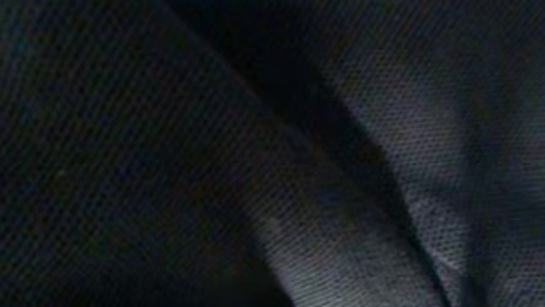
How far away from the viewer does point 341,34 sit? I'd say 0.086 meters.
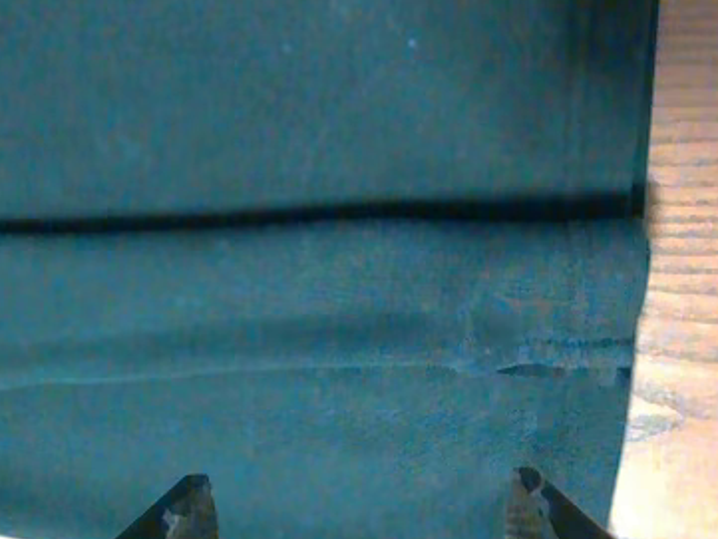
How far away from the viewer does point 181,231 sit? I'd say 0.216 meters.
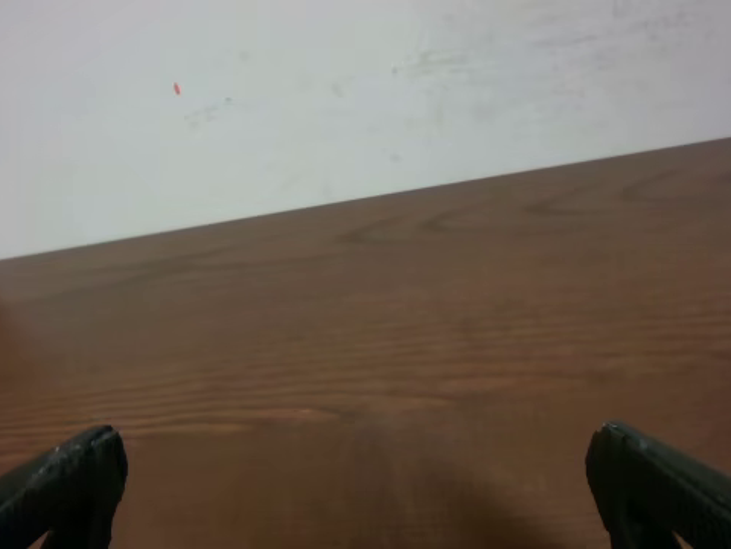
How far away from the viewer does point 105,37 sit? I'd say 0.510 meters.
